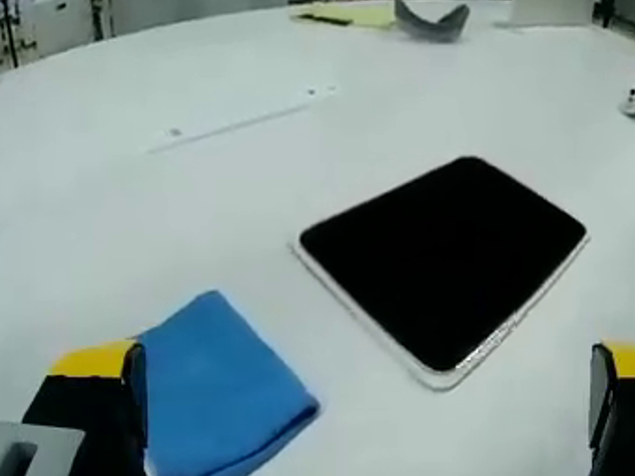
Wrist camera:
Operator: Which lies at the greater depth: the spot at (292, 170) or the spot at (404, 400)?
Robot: spot at (292, 170)
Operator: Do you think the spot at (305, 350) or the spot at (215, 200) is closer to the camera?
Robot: spot at (305, 350)
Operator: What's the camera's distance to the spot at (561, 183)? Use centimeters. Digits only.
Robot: 37.0
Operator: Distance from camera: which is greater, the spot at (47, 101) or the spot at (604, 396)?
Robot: spot at (47, 101)
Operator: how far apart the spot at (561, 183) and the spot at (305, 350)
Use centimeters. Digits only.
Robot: 32.6
